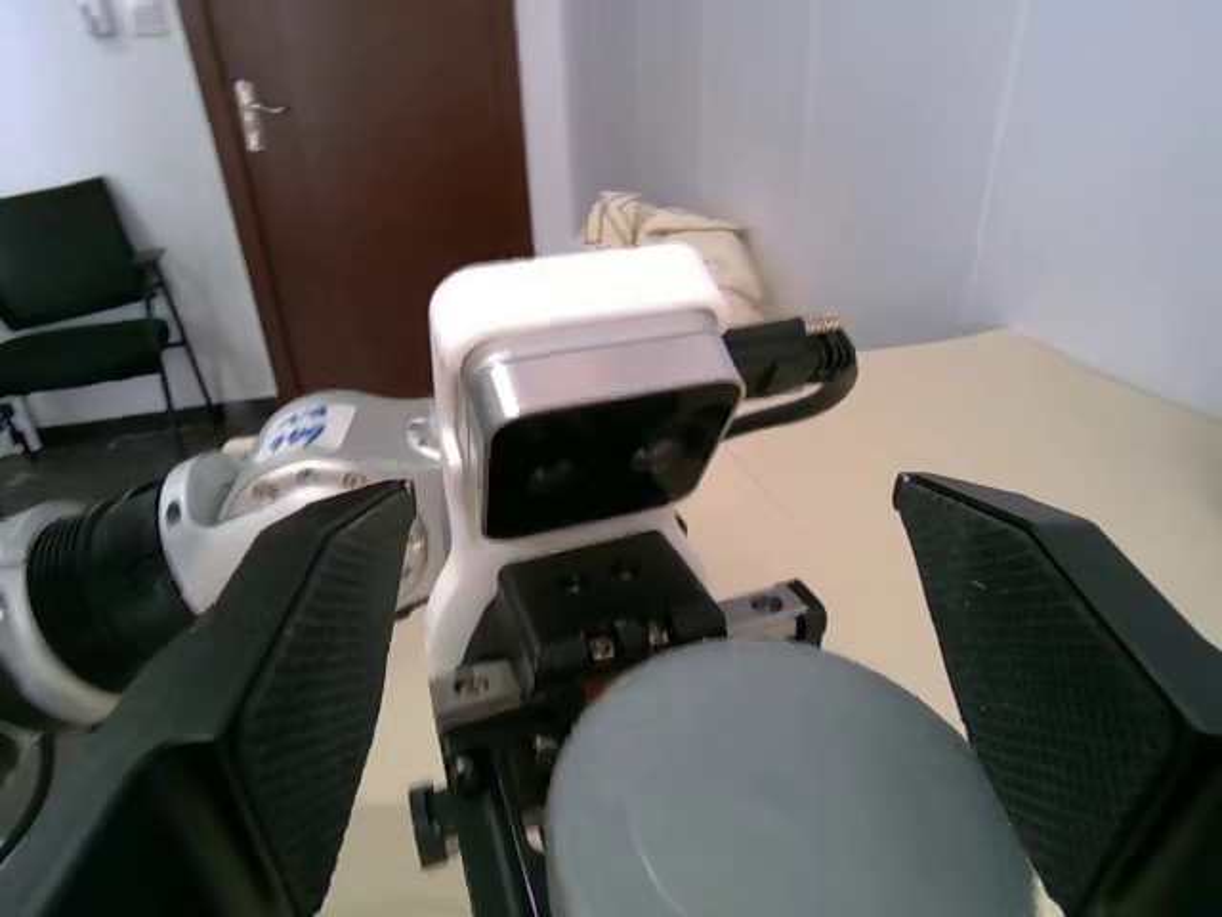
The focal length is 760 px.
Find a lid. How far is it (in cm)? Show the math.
Position in the image: (764, 784)
Opposite edges: (554, 778), (986, 778)
Size in the image = 986 − 554 = 432 px
Real size ≈ 4.3 cm
Distance from the camera = focal length × real size ÷ size in the image = 760 × 4.3 ÷ 432 = 7.6 cm
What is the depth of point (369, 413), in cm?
21.8
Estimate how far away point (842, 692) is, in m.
0.087
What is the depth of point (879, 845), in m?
0.072
